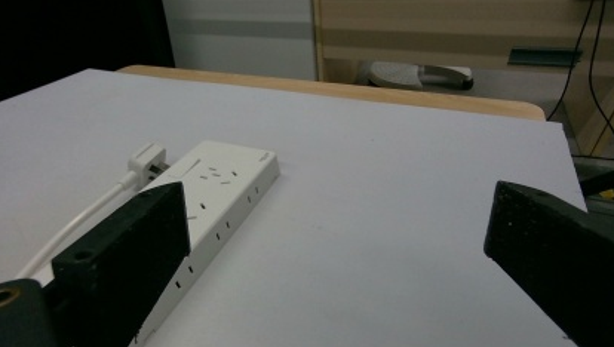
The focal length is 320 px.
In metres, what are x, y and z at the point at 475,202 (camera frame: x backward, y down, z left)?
(-0.262, 0.024, -0.137)

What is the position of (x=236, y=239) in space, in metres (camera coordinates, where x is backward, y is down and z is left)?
(-0.251, 0.051, 0.055)

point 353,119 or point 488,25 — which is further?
point 488,25

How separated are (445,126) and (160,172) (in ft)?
1.00

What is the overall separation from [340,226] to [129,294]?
0.20 m

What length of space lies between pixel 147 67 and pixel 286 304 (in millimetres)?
665

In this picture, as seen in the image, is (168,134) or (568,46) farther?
(568,46)

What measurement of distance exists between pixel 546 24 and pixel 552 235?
145.9cm

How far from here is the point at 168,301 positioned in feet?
0.66

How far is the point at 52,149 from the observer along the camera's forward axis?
15.47 inches

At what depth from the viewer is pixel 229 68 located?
1.71 meters

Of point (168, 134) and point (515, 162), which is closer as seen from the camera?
point (515, 162)

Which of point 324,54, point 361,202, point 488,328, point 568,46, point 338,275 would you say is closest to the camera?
point 488,328

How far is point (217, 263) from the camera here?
23.4 centimetres

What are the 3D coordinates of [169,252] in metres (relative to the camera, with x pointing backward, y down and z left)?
(-0.083, 0.020, 0.035)

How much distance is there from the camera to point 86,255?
6.1 centimetres

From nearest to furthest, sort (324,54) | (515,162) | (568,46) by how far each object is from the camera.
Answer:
1. (515,162)
2. (568,46)
3. (324,54)

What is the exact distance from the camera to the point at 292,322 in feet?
0.63

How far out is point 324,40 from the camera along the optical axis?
148.3 centimetres

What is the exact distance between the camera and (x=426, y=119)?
0.38m

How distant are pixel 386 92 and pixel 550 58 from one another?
1.10m

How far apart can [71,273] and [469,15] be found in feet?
4.89

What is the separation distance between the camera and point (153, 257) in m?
0.08
